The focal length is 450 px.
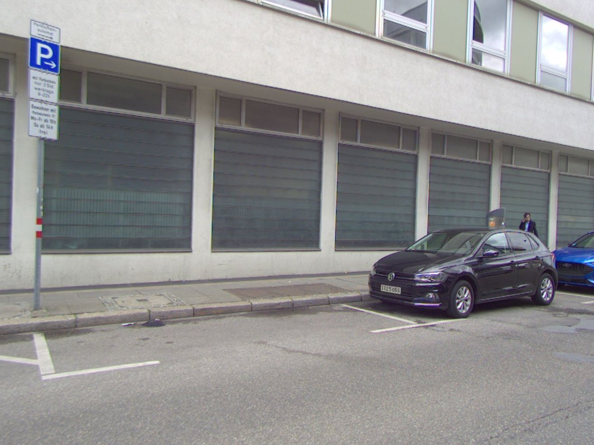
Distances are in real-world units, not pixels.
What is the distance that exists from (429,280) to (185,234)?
4.94m

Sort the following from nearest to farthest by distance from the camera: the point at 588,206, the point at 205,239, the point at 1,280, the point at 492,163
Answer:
1. the point at 1,280
2. the point at 205,239
3. the point at 492,163
4. the point at 588,206

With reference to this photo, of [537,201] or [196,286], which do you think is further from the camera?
[537,201]

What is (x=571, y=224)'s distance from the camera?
59.4ft

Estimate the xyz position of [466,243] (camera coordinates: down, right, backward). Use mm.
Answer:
(440, 3670, -10050)

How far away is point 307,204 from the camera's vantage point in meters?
11.3

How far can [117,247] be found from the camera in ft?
28.3

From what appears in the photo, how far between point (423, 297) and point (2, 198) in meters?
7.34

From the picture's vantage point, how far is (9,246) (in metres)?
7.53

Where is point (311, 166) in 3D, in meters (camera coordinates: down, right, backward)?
(-1.33, 0.35, -11.11)

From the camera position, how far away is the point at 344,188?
11747 millimetres

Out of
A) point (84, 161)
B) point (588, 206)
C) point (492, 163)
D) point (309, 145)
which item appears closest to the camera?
point (84, 161)

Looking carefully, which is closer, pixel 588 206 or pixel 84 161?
pixel 84 161

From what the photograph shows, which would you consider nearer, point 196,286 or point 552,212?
point 196,286

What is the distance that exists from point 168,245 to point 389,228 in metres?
6.37

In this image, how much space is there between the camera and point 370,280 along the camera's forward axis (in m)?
8.01

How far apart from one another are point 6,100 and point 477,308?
29.2 feet

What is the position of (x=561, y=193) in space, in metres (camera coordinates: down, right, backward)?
(-1.05, 9.88, -17.60)

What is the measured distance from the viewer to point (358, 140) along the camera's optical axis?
11.9m

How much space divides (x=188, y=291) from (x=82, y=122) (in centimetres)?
372

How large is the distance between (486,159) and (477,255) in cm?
799

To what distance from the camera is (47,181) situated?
311 inches

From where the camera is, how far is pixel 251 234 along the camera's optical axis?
33.9ft
